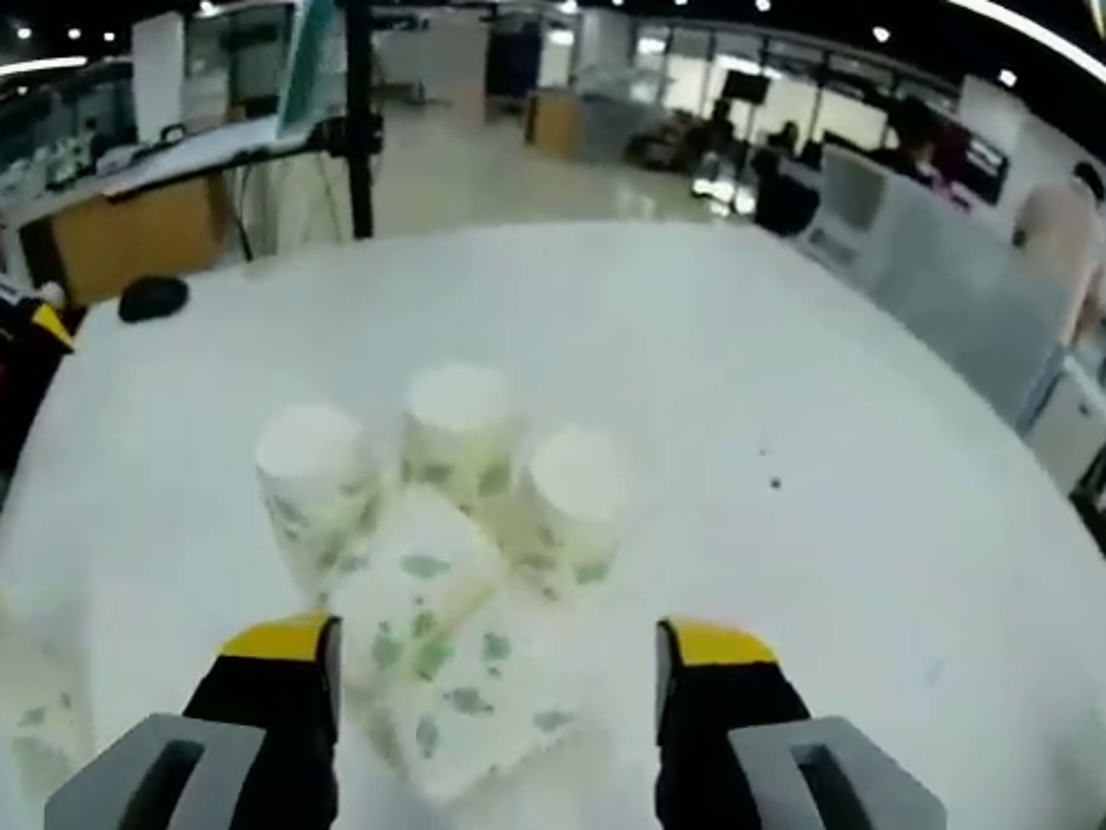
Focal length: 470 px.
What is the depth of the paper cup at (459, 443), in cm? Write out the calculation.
True size: about 5.3 cm
Opposite edges: (403, 435), (513, 451)
Size in pixels = sqrt((513 - 403)^2 + (451 - 435)^2) = 111 px
Depth = focal length * true size / size in pixels = 470 * 5.3 / 111 = 22.4 cm
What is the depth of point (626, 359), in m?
0.412
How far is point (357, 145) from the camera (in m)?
0.590
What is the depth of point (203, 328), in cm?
41.0
